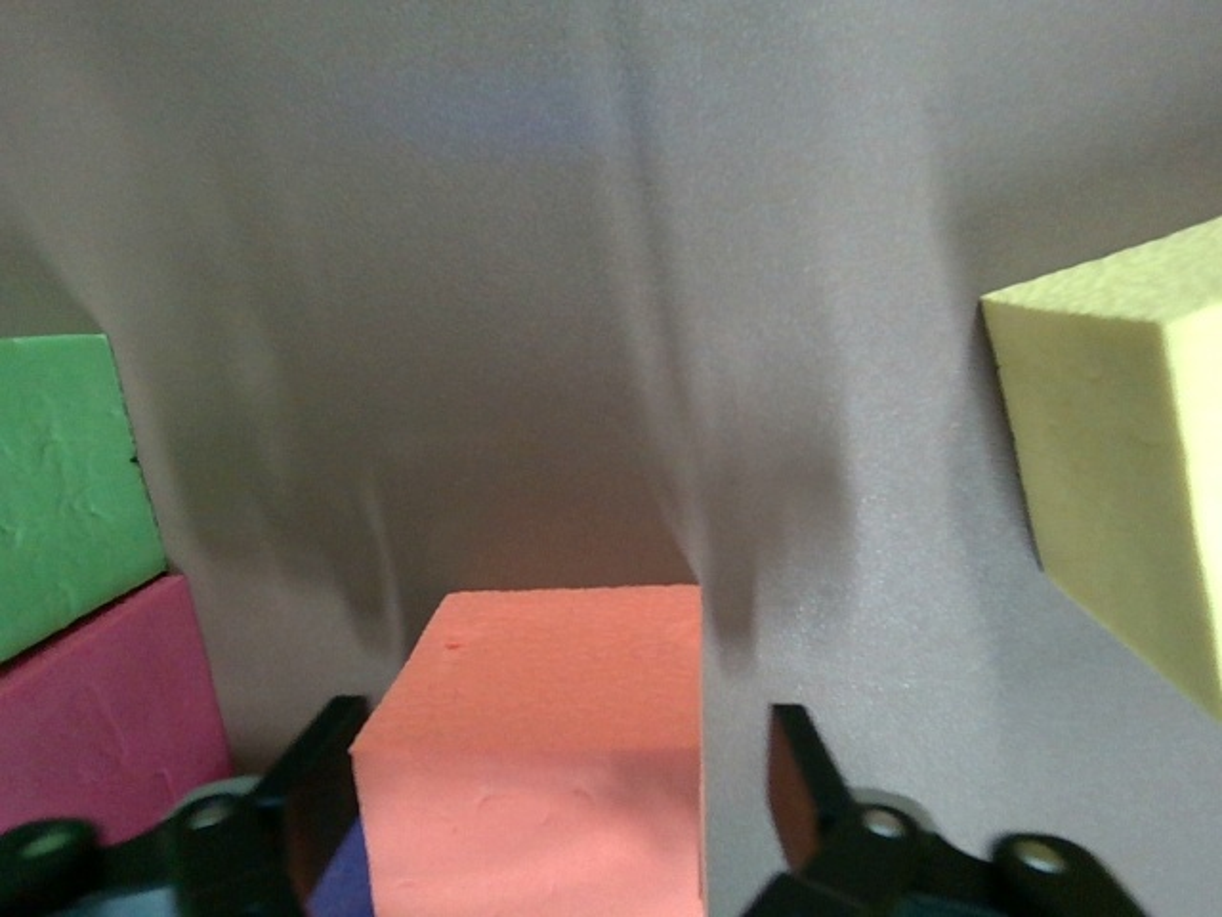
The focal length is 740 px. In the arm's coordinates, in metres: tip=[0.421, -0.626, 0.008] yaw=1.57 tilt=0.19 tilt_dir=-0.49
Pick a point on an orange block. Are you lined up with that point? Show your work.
Orange block: pixel (527, 755)
Going straight down, the gripper lands at: (570, 746)
Gap right in the picture ≈ 0.001 m
Gap up in the picture ≈ 0.029 m
Picture right, in the arm's axes = (cos(yaw), sin(yaw)) = (cos(1.57), sin(1.57)) = (0.001, 1.000)
Picture up, in the arm's axes = (-sin(yaw), cos(yaw)) = (-1.000, 0.001)
Move = gap right × picture right + gap up × picture up = 0.001 × (0.001, 1.000) + 0.029 × (-1.000, 0.001) = (-0.029, 0.001) m
New position = tip + move = (0.421, -0.626) + (-0.029, 0.001) = (0.392, -0.625) m
Distance to move = √((-0.029)² + 0.001²) = 0.029 m
Lined up (within 0.02 m)? 0.029 ≥ 0.02, so no
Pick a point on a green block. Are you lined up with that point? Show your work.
Green block: pixel (79, 526)
Going straight down, the gripper lands at: (570, 746)
Gap right in the picture ≈ -0.104 m
Gap up in the picture ≈ 0.051 m
Picture right, in the arm's axes = (cos(yaw), sin(yaw)) = (cos(1.57), sin(1.57)) = (0.001, 1.000)
Picture up, in the arm's axes = (-sin(yaw), cos(yaw)) = (-1.000, 0.001)
Move = gap right × picture right + gap up × picture up = -0.104 × (0.001, 1.000) + 0.051 × (-1.000, 0.001) = (-0.051, -0.104) m
New position = tip + move = (0.421, -0.626) + (-0.051, -0.104) = (0.370, -0.730) m
Distance to move = √((-0.051)² + (-0.104)²) = 0.116 m
Lined up (within 0.02 m)? 0.116 ≥ 0.02, so no
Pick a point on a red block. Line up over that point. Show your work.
Red block: pixel (111, 730)
Going straight down, the gripper lands at: (570, 746)
Gap right in the picture ≈ -0.098 m
Gap up in the picture ≈ 0.008 m
Picture right, in the arm's axes = (cos(yaw), sin(yaw)) = (cos(1.57), sin(1.57)) = (0.001, 1.000)
Picture up, in the arm's axes = (-sin(yaw), cos(yaw)) = (-1.000, 0.001)
Move = gap right × picture right + gap up × picture up = -0.098 × (0.001, 1.000) + 0.008 × (-1.000, 0.001) = (-0.008, -0.098) m
New position = tip + move = (0.421, -0.626) + (-0.008, -0.098) = (0.413, -0.724) m
Distance to move = √((-0.008)² + (-0.098)²) = 0.098 m
Lined up already (within 0.02 m)? 0.098 ≥ 0.02, so no
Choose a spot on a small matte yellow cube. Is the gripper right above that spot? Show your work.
Small matte yellow cube: pixel (1110, 342)
Going straight down, the gripper lands at: (570, 746)
Gap right in the picture ≈ 0.084 m
Gap up in the picture ≈ 0.091 m
Picture right, in the arm's axes = (cos(yaw), sin(yaw)) = (cos(1.57), sin(1.57)) = (0.001, 1.000)
Picture up, in the arm's axes = (-sin(yaw), cos(yaw)) = (-1.000, 0.001)
Move = gap right × picture right + gap up × picture up = 0.084 × (0.001, 1.000) + 0.091 × (-1.000, 0.001) = (-0.091, 0.084) m
New position = tip + move = (0.421, -0.626) + (-0.091, 0.084) = (0.330, -0.542) m
Distance to move = √((-0.091)² + 0.084²) = 0.124 m
Lined up (within 0.02 m)? 0.124 ≥ 0.02, so no
